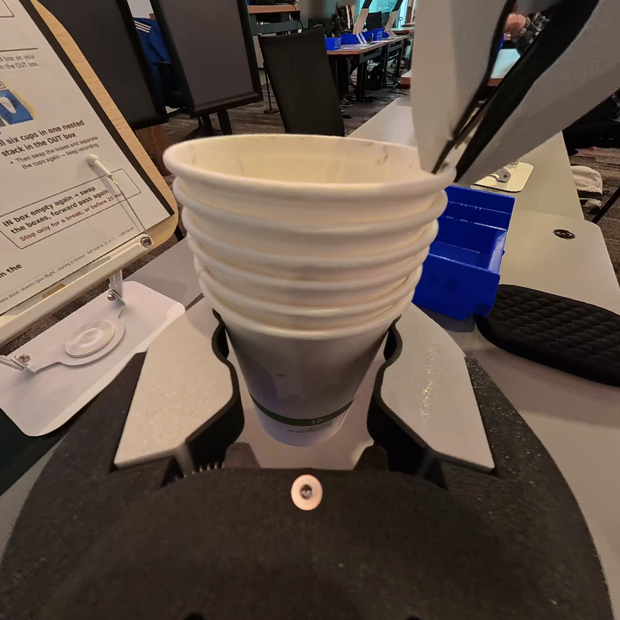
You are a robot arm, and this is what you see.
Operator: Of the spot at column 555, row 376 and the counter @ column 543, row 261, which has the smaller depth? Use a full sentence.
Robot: Comparing how far the spot at column 555, row 376 and the counter @ column 543, row 261 are from the camera, the nearer is the spot at column 555, row 376.
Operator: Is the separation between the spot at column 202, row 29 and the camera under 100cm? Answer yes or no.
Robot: yes
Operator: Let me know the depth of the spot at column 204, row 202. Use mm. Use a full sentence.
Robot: The estimated depth of the spot at column 204, row 202 from the camera is 62mm.
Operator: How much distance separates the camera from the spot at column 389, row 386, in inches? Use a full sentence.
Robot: The spot at column 389, row 386 is at a depth of 3in.
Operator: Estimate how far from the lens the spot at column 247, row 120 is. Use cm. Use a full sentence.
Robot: From the viewpoint of this photo, the spot at column 247, row 120 is 390cm away.
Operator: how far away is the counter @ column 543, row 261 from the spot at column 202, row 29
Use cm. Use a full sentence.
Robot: Between the spot at column 202, row 29 and the counter @ column 543, row 261, the distance is 92cm.
